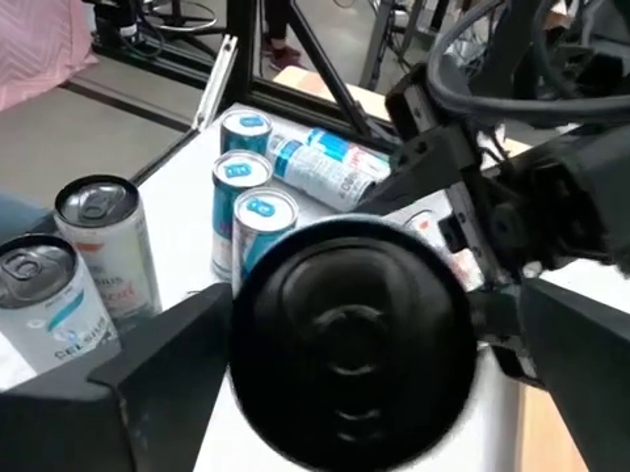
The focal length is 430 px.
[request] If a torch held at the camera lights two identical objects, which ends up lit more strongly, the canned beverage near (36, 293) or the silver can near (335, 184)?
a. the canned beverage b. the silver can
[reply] a.
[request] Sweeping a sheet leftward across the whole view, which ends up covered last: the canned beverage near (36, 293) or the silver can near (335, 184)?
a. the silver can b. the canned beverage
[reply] b.
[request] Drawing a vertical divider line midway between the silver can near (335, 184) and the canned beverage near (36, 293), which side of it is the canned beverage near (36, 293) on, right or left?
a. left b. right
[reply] a.
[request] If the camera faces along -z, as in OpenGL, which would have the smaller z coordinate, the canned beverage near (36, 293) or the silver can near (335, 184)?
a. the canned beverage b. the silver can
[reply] b.
